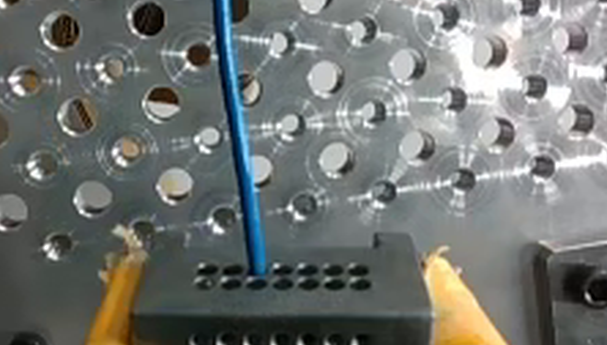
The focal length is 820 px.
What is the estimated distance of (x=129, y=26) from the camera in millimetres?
191

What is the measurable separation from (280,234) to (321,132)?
0.027 meters

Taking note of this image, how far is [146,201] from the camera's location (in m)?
0.197

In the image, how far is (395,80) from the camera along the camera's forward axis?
20.1cm

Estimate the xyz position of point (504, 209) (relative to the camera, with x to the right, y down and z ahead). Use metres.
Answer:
(0.050, 0.009, 0.209)

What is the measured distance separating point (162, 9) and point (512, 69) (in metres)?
0.086

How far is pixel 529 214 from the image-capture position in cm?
21.0

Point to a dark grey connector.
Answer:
(282, 305)

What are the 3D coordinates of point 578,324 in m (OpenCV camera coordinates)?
(0.069, 0.038, 0.210)

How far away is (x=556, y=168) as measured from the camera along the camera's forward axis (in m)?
0.209

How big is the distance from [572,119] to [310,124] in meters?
0.066

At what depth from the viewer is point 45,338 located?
0.199 m

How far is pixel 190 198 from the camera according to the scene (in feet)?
0.651

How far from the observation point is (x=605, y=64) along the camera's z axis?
207 mm

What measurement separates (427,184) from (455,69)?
1.14 inches

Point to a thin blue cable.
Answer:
[225,31]
